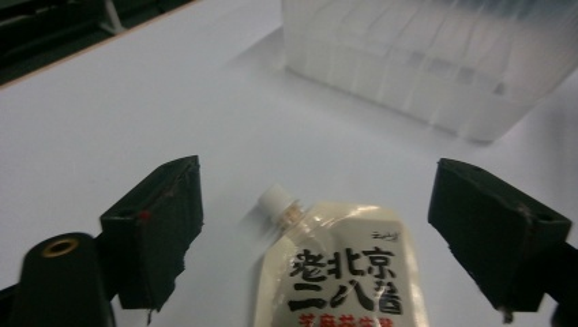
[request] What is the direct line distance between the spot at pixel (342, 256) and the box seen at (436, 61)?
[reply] Roughly 16.7 centimeters in a straight line.
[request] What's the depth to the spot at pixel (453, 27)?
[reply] Maybe 25.3 centimeters.
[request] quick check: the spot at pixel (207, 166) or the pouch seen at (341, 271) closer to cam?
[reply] The nearer one is the pouch seen at (341, 271).
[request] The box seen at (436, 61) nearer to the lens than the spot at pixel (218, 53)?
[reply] Yep
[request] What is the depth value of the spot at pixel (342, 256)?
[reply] Depth: 16.5 centimeters.
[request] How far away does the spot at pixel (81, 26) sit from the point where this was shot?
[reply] Estimated at 166.4 centimeters.
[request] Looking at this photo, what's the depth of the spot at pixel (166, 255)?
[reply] Somewhere near 7.6 centimeters.
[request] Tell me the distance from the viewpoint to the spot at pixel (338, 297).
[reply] 14.9 centimeters from the camera.
